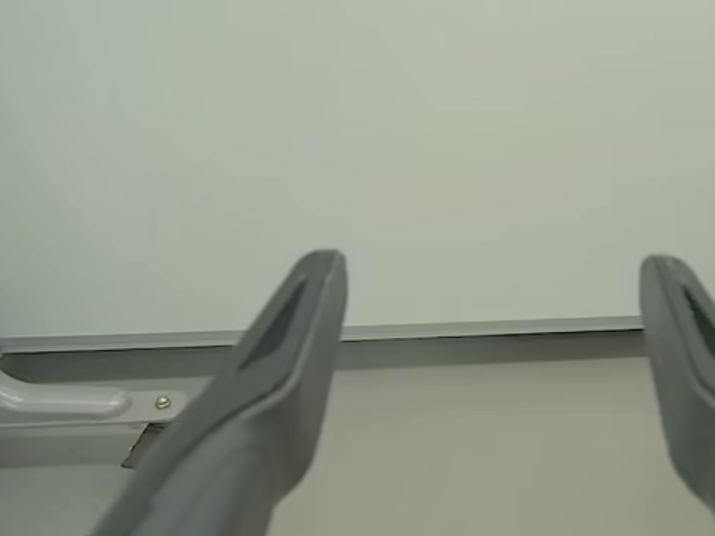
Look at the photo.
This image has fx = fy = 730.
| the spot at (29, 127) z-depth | 776mm |
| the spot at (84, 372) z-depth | 943mm |
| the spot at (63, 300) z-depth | 873mm |
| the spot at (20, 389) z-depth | 786mm |
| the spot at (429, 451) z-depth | 819mm |
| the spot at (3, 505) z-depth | 794mm |
